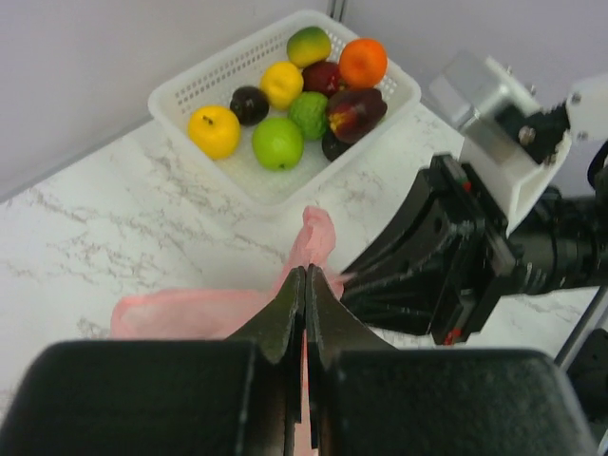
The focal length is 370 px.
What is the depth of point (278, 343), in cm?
7.8
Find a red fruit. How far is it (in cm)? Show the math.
Pixel: (321, 76)
Opposite edges: (304, 80), (341, 78)
Size in the image = √((341 - 304)² + (80 - 78)²) = 37 px
Real size ≈ 6.3 cm
Depth = focal length · real size / size in the image = 370 · 6.3 / 37 = 63.0 cm
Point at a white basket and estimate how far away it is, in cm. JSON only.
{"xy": [210, 83], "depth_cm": 57.3}
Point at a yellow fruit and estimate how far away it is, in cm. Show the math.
Pixel: (281, 83)
Opposite edges: (268, 99), (296, 66)
Size in the image = √((296 - 268)² + (99 - 66)²) = 43 px
Real size ≈ 6.9 cm
Depth = focal length · real size / size in the image = 370 · 6.9 / 43 = 59.4 cm
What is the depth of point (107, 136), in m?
0.597
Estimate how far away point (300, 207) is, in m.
0.585
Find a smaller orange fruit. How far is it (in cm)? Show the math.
Pixel: (364, 59)
Opposite edges: (339, 63), (387, 63)
Size in the image = 387 - 339 = 48 px
Real size ≈ 7.2 cm
Depth = focal length · real size / size in the image = 370 · 7.2 / 48 = 55.5 cm
